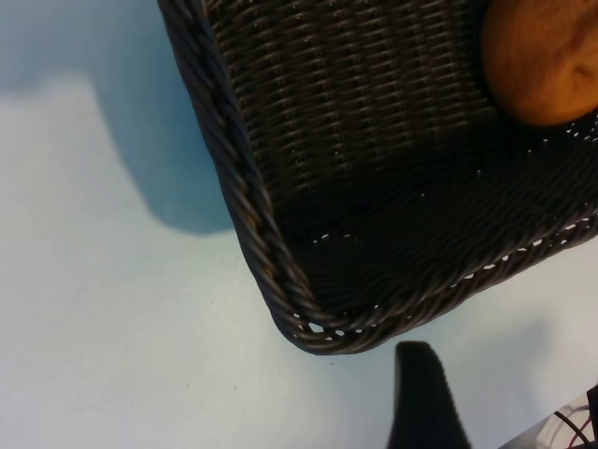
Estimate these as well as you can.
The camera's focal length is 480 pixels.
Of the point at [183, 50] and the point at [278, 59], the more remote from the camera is the point at [278, 59].
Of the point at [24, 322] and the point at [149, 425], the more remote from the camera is the point at [149, 425].
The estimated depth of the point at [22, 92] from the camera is 0.218 m.
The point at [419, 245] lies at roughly 0.237 m from the camera.
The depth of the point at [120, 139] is 0.238 m.
